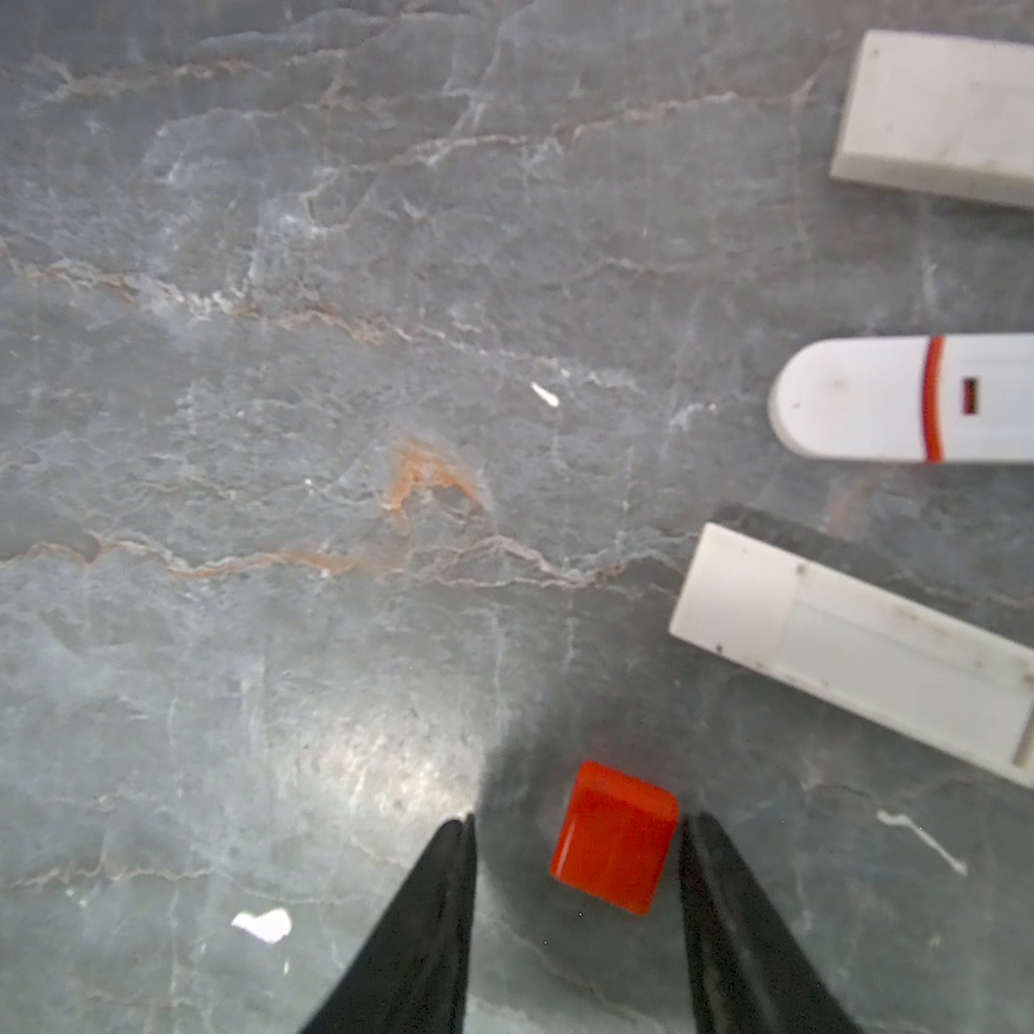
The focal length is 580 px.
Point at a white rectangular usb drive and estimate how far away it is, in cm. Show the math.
Location: (862, 648)
Endpoints: (848, 710), (894, 594)
Size in pixels = √((894 − 848)² + (710 − 594)²) = 125 px
True size ≈ 1.8 cm
Distance = focal length × true size ÷ size in pixels = 580 × 1.8 ÷ 125 = 8.4 cm
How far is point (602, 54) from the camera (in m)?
0.100
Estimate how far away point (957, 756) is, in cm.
9.2
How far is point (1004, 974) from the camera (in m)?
0.090
